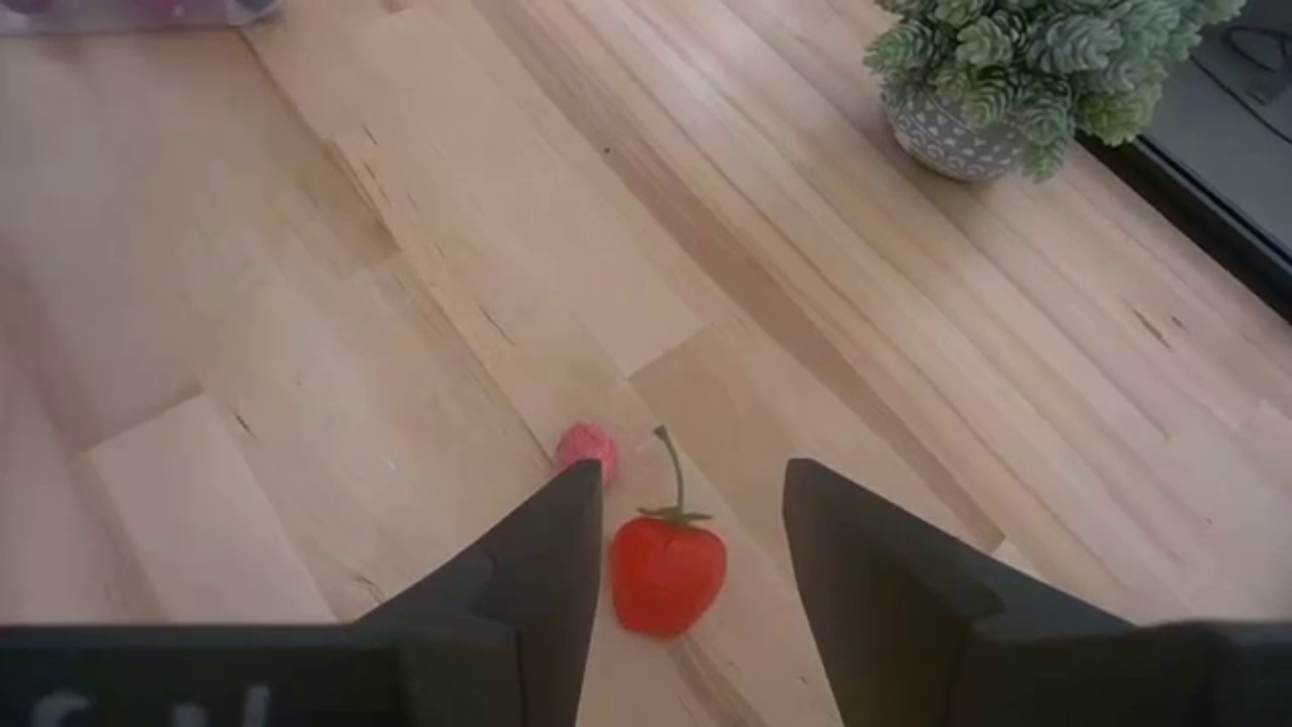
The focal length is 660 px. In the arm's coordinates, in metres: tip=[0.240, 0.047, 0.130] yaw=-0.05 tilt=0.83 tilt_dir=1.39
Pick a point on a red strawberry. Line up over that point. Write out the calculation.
Red strawberry: pixel (667, 572)
Where the gripper would land: (619, 587)
Gap right in the picture ≈ 0.016 m
Gap up in the picture ≈ 0.004 m
Picture right, in the arm's axes = (cos(yaw), sin(yaw)) = (cos(-0.05), sin(-0.05)) = (0.999, -0.050)
Picture up, in the arm's axes = (-sin(yaw), cos(yaw)) = (0.050, 0.999)
Move = gap right * picture right + gap up * picture up = 0.016 * (0.999, -0.050) + 0.004 * (0.050, 0.999) = (0.016, 0.003) m
New position = tip + move = (0.240, 0.047) + (0.016, 0.003) = (0.256, 0.050) m
Distance to move = sqrt(0.016^2 + 0.003^2) = 0.016 m
Already lined up (within 0.02 m)? 0.016 < 0.02, so yes
